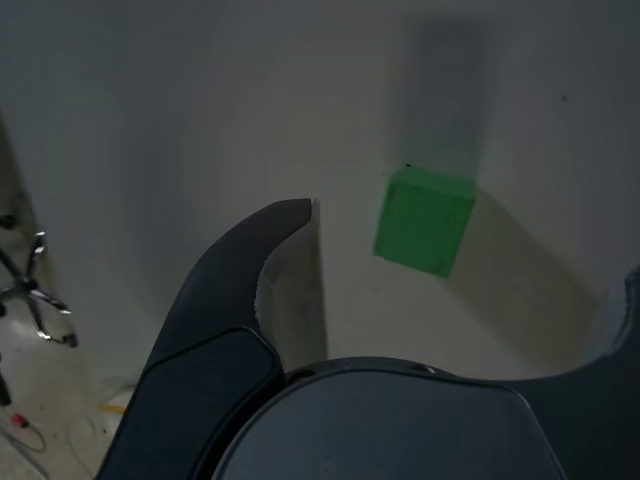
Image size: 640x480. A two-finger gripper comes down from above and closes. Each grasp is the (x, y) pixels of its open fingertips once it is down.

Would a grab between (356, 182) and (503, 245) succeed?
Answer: Yes

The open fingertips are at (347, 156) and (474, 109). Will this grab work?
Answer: No

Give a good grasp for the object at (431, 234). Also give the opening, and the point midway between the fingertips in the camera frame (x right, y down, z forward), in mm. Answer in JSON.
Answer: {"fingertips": [[372, 196], [487, 227]], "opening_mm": 60, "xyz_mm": [58, -15, 204]}

